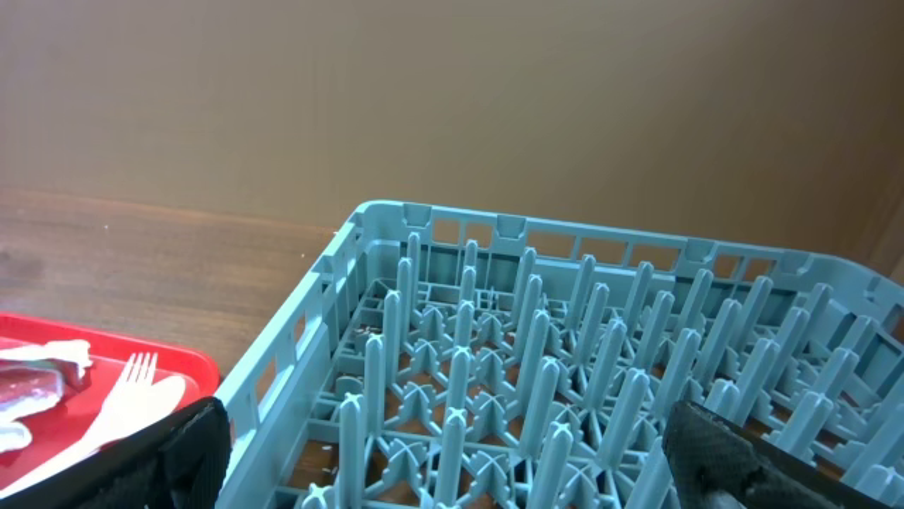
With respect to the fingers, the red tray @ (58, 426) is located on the left.
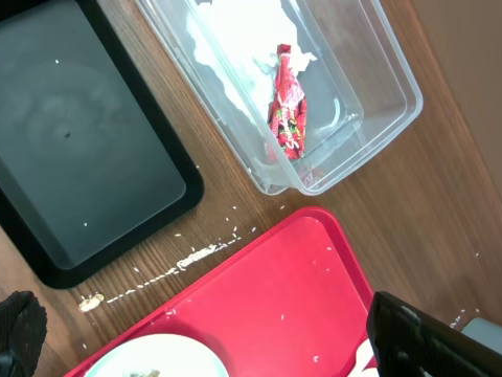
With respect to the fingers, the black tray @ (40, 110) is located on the left.
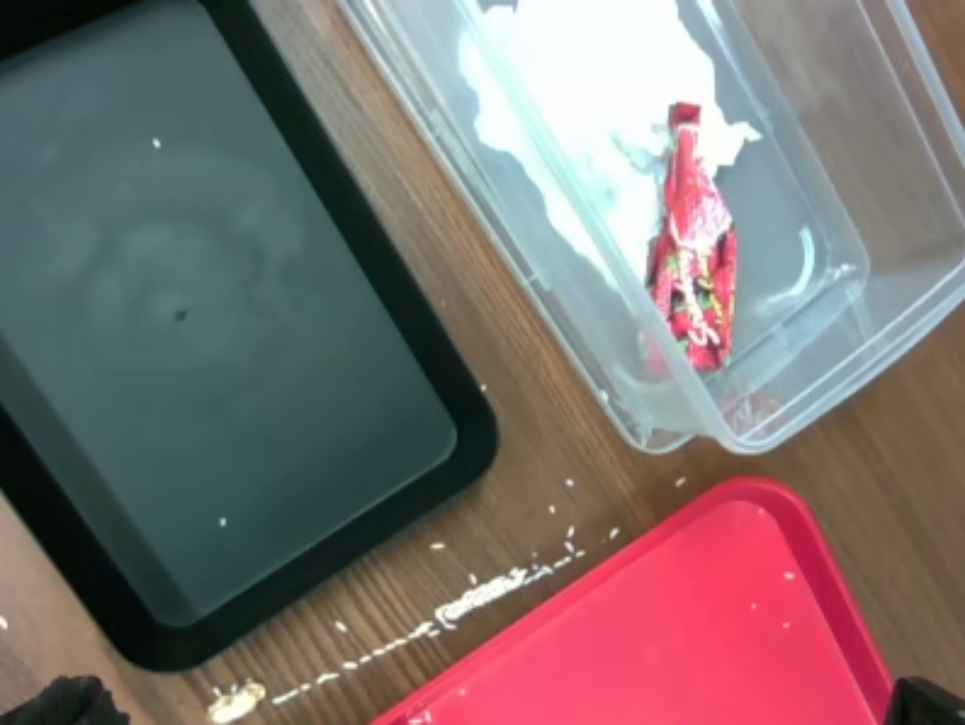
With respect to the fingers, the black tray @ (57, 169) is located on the left.
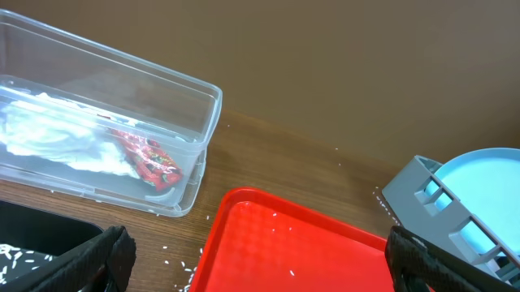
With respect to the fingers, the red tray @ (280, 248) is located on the right.
